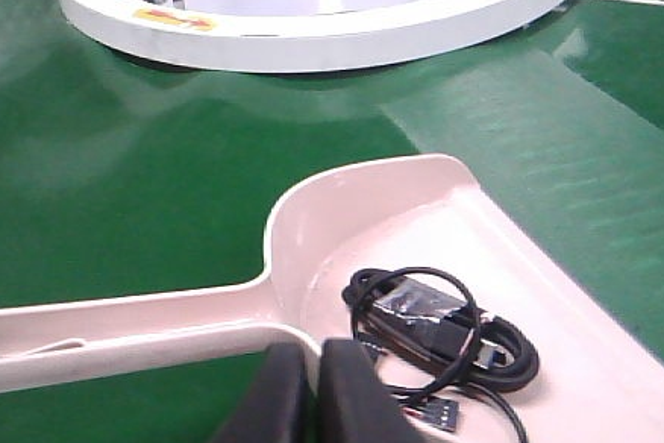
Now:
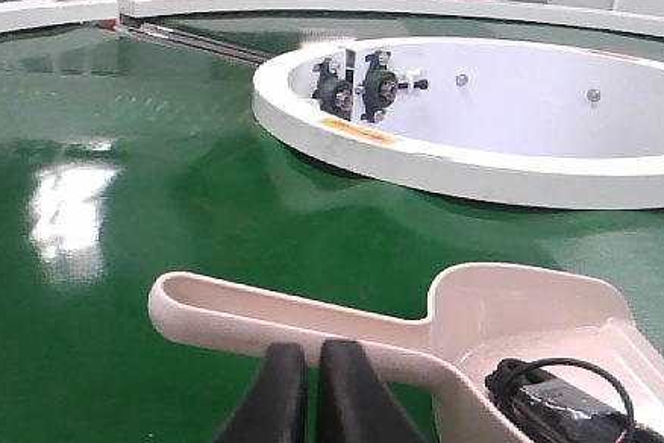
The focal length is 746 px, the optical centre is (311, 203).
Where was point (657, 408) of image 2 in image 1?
[504, 276]
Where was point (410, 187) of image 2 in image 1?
[244, 72]
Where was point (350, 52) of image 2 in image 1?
out of view
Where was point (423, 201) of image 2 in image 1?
[261, 83]
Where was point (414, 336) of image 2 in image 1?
[257, 295]
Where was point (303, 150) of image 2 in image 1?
[124, 50]
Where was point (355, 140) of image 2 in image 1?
[175, 31]
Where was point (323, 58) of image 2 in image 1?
out of view
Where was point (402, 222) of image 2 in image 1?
[243, 116]
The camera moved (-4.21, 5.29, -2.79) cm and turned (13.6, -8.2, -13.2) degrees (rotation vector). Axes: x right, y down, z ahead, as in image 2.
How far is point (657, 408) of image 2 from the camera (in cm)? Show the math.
In image 1: (504, 276)
Lens distortion: small
Corrected for the turn = (504, 276) rotated by (-13.6, 8.2, 13.2) degrees = (592, 531)
Shift in y = 531 - 408 = 123 px
Pixels from centre = 531 - 203 = 328 px
Depth = (focal length * move down - pixels from centre * move ahead) / shift = (746 * 5.29 - 328 * (-2.79)) / 123 = (3946.34 - (-915.12)) / 123 = 4861.46 / 123 = 39.5 cm
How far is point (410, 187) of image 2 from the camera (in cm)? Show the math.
In image 1: (244, 72)
Lens distortion: small
Corrected for the turn = (244, 72) rotated by (-13.6, 8.2, 13.2) degrees = (362, 250)
Shift in y = 250 - 187 = 63 px
Pixels from centre = 250 - 203 = 47 px
Depth = (focal length * move down - pixels from centre * move ahead) / shift = (746 * 5.29 - 47 * (-2.79)) / 63 = (3946.34 - (-131.13)) / 63 = 4077.47 / 63 = 64.7 cm
